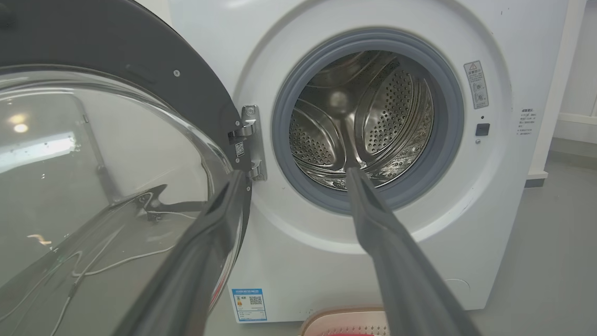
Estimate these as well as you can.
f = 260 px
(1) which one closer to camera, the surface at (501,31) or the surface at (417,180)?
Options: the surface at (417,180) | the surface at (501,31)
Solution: the surface at (501,31)
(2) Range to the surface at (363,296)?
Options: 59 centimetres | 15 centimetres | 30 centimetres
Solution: 59 centimetres
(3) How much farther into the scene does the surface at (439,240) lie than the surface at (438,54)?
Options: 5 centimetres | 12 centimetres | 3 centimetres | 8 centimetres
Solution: 12 centimetres
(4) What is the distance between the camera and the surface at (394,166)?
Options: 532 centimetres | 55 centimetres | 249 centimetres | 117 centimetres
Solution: 55 centimetres
